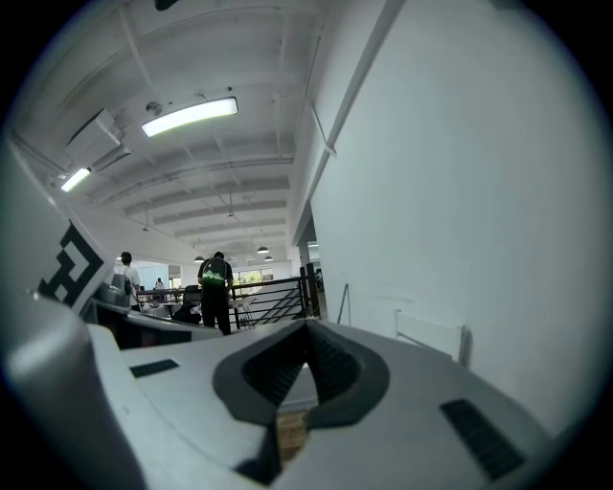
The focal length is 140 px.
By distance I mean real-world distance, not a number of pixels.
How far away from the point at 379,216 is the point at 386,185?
0.162 meters

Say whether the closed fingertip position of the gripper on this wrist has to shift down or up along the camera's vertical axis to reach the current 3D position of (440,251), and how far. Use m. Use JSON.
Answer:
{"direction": "up", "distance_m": 0.040}

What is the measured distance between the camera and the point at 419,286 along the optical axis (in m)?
0.493

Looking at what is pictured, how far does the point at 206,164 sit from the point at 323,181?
89.61 inches

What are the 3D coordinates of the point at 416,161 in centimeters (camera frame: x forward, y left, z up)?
(43.3, -41.3, 33.0)

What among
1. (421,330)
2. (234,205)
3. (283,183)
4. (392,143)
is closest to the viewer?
(421,330)

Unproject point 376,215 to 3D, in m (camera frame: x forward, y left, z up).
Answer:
(0.722, -0.365, 0.168)

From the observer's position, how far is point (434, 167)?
1.208 ft

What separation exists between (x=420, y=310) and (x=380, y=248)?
35.9 cm

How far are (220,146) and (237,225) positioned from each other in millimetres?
3279

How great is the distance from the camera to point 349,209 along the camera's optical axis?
100.9 centimetres

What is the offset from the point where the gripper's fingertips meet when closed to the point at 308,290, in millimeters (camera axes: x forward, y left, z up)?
(2917, -19, -867)

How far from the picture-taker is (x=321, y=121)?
1.103m

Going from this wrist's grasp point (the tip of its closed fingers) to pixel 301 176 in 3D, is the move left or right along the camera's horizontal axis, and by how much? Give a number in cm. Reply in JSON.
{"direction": "left", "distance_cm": 10.9}

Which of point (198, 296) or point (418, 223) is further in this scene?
point (198, 296)

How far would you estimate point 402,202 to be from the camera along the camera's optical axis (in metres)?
0.540

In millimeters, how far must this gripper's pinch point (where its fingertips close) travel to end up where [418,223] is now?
589

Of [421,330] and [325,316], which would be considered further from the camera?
[325,316]

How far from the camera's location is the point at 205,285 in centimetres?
185.7

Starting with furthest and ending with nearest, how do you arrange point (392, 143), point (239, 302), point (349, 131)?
point (239, 302) > point (349, 131) > point (392, 143)

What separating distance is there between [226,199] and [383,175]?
13.964 feet

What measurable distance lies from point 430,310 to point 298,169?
102.40 inches

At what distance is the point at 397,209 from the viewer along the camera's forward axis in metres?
0.578

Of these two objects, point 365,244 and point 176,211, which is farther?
point 176,211

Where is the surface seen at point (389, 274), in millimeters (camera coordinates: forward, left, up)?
(669, -407, -135)

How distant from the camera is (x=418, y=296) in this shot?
496 mm

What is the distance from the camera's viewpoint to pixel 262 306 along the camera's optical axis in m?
2.748
